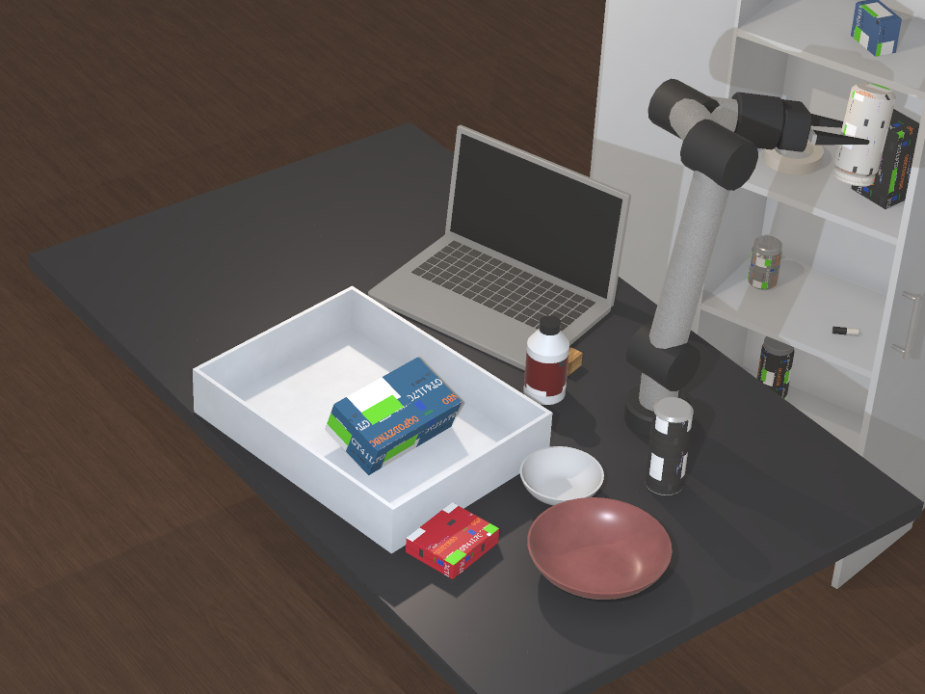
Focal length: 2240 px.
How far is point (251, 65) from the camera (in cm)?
572.7
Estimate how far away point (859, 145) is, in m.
3.155
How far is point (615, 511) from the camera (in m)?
2.948
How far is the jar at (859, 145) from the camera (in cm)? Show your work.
Physical size ≈ 14.4 cm
Endpoints: (850, 184), (875, 85)
Size in the image = √((875 - 850)² + (184 - 85)²) = 102 px
Distance = focal length · physical size / size in the image = 2240 · 14.4 / 102 = 316.2 cm
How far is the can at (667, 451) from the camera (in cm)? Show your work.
Physical size ≈ 14.0 cm
Endpoints: (662, 495), (675, 397)
Size in the image = √((675 - 662)² + (495 - 397)²) = 99 px
Distance = focal length · physical size / size in the image = 2240 · 14.0 / 99 = 316.8 cm
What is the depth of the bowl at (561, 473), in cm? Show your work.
Physical size ≈ 10.6 cm
Endpoints: (524, 482), (600, 464)
Size in the image = √((600 - 524)² + (482 - 464)²) = 78 px
Distance = focal length · physical size / size in the image = 2240 · 10.6 / 78 = 304.4 cm
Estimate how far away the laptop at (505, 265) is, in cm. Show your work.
Physical size ≈ 30.0 cm
Endpoints: (469, 344), (553, 163)
Size in the image = √((553 - 469)² + (344 - 163)²) = 200 px
Distance = focal length · physical size / size in the image = 2240 · 30.0 / 200 = 336.0 cm
